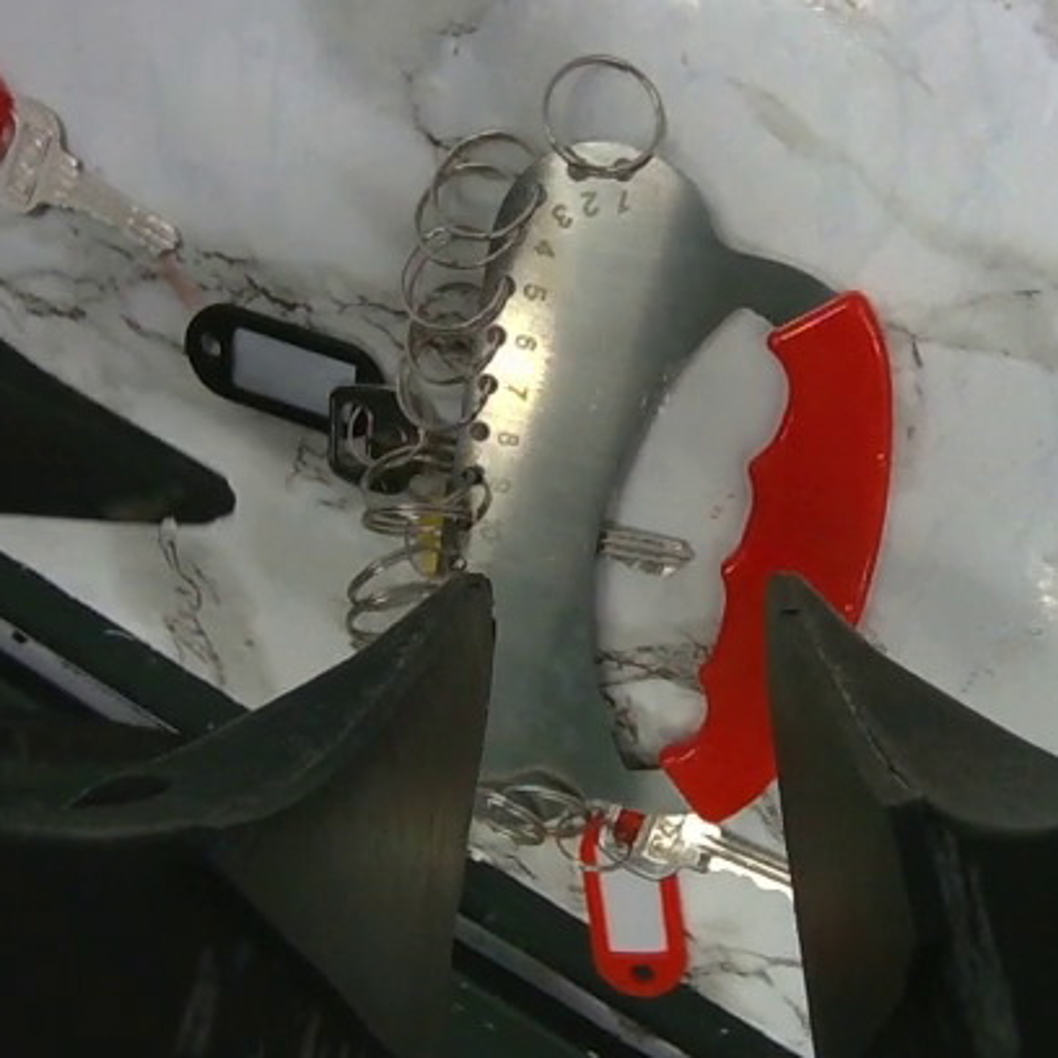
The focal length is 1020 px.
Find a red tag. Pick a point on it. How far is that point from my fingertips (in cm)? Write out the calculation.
Where the fingertips would meet: at (623, 597), depth ≈ 14.9 cm
Red tag: at (639, 937), depth ≈ 24.3 cm
Ahead = object depth − fingertip depth = 24.3 − 14.9 = 9.4 cm
Right of the fingertips ≈ 0.0 cm
Down from the fingertips ≈ 9.4 cm
Total distance = √(ahead² + right² + down²) = √(9.4² + 0.0² + 9.4²) = 13.3 cm
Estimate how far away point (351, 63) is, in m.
0.202
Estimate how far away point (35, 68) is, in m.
0.219
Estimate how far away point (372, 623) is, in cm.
23.8
